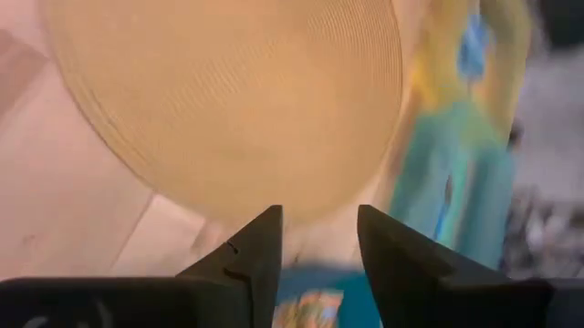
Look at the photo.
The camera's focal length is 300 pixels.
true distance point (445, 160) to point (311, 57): 19.4 centimeters.
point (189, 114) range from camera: 23.5 centimeters.
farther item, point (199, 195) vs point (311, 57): Point (311, 57).
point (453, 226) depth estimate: 47.3 centimeters.
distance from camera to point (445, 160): 34.2 centimeters.
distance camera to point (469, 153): 49.8 centimeters.
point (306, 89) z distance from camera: 30.4 centimeters.
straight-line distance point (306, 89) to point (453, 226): 34.5 centimeters.
